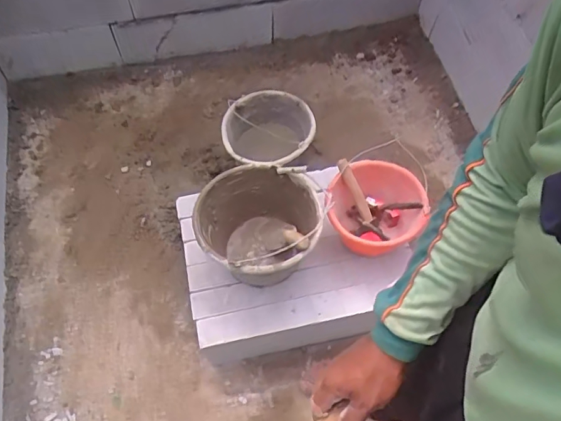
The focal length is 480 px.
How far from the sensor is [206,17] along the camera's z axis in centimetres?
183.9

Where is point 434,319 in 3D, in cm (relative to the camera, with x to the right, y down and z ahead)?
(16.6, 11.8, 52.8)

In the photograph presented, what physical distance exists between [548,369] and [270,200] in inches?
37.58

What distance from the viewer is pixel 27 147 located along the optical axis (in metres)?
1.661

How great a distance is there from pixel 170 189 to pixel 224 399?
0.692 meters

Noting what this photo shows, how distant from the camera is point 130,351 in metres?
1.335

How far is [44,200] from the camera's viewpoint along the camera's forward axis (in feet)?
5.119

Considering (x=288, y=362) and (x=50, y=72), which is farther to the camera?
(x=50, y=72)

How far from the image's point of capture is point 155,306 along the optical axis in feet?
4.685

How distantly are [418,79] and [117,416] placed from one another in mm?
1546

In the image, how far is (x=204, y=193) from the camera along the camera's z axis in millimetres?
1151

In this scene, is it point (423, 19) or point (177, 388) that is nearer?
point (177, 388)

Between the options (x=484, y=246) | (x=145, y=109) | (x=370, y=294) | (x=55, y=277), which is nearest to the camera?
(x=484, y=246)

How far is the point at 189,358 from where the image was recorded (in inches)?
52.23

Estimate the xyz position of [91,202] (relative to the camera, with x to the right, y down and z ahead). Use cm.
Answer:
(-62.3, -2.8, 156.7)

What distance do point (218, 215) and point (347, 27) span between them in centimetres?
113.0

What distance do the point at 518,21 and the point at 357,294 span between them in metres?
0.947

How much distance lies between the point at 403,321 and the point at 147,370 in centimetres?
98.5

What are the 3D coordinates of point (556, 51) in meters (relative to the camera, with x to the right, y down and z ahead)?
(0.164, -0.095, 0.297)

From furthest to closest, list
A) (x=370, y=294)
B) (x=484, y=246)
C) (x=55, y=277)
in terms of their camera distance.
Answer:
(x=55, y=277)
(x=370, y=294)
(x=484, y=246)

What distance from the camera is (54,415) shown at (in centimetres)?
124.2

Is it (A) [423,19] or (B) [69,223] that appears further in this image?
(A) [423,19]

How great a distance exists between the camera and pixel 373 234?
119.8 centimetres
